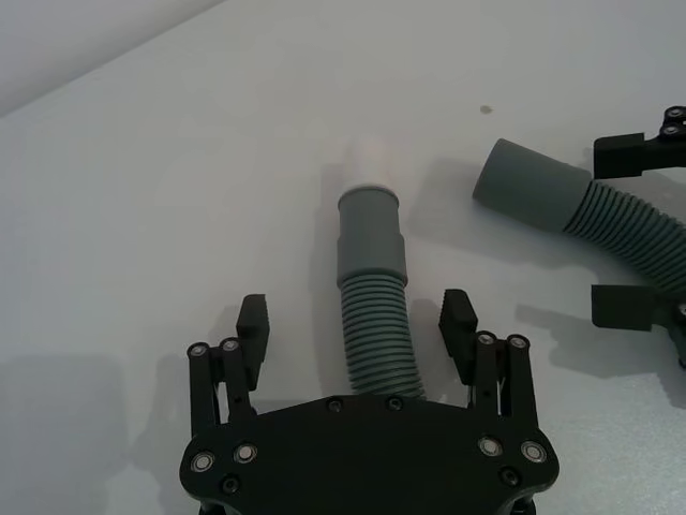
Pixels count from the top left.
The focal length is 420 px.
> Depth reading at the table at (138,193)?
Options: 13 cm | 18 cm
18 cm
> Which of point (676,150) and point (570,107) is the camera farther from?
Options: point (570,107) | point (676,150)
point (570,107)
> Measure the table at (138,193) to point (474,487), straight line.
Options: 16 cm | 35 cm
16 cm
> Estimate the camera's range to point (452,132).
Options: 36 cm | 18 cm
18 cm
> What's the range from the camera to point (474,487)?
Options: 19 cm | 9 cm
9 cm
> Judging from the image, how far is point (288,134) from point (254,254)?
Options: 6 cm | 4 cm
6 cm
